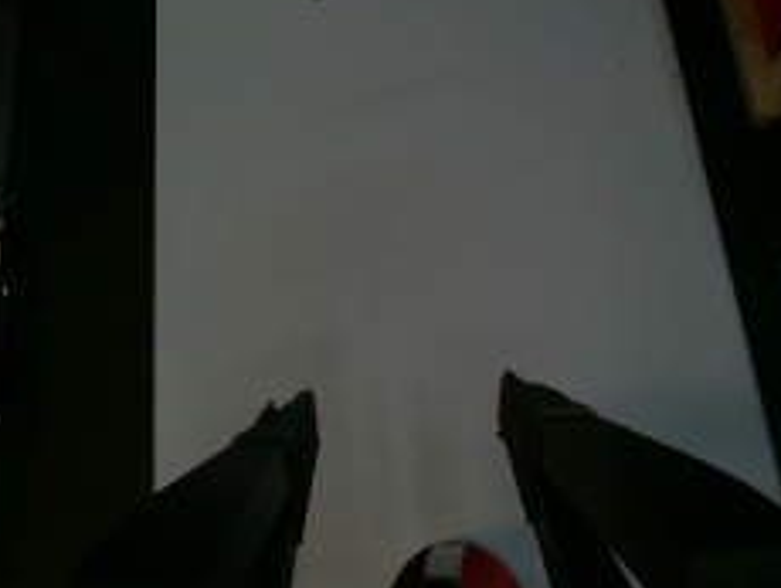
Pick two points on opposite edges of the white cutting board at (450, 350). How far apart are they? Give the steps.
Physical size ≈ 25.6 cm
Opposite edges: (157, 350), (745, 350)
Apparent size = 745 - 157 = 588 px
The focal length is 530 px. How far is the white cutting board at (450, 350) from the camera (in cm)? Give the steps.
Depth = focal length · physical size / apparent size = 530 · 25.6 / 588 = 23.1 cm
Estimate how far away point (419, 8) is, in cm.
26.5
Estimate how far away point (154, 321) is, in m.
0.267
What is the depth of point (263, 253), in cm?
25.9
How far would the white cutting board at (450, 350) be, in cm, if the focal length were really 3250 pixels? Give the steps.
Depth = focal length · physical size / apparent size = 3250 · 25.6 / 588 = 141.5 cm
